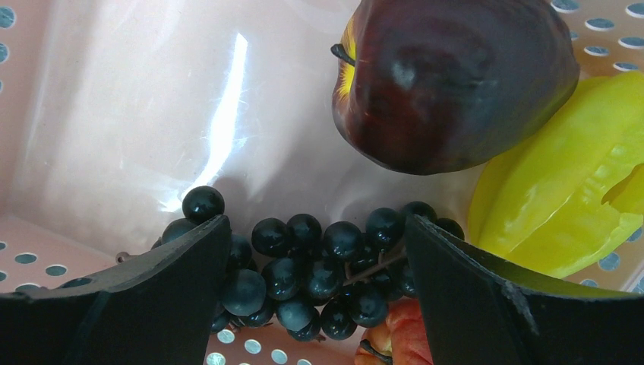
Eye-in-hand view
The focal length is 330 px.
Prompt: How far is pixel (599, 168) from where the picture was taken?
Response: 11.7cm, roughly.

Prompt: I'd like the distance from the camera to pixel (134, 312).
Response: About 7.1cm from the camera.

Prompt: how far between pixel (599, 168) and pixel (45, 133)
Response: The distance is about 24.4cm.

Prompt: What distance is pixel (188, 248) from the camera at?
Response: It's roughly 10.1cm from the lens.

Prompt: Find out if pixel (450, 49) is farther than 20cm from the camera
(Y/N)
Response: N.

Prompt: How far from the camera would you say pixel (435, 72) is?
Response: Pixel (435, 72) sits about 9.6cm away.

